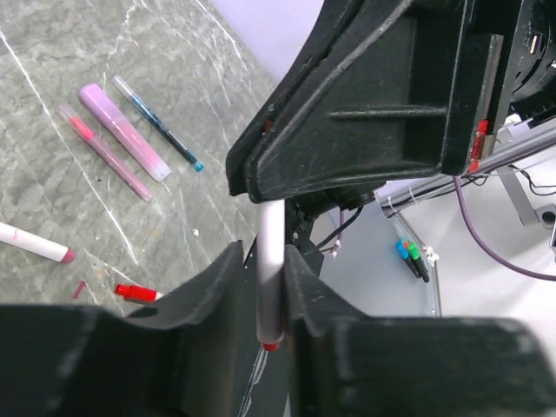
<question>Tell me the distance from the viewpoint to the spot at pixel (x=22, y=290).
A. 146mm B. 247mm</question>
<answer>B. 247mm</answer>
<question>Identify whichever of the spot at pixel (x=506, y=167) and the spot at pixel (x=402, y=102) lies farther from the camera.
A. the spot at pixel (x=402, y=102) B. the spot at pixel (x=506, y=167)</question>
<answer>B. the spot at pixel (x=506, y=167)</answer>
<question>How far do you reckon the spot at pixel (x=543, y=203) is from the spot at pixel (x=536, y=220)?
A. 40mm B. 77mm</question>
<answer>A. 40mm</answer>
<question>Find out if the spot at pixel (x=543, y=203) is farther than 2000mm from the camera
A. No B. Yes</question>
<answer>A. No</answer>
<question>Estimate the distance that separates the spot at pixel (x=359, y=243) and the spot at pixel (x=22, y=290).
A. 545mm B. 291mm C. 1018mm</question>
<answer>A. 545mm</answer>
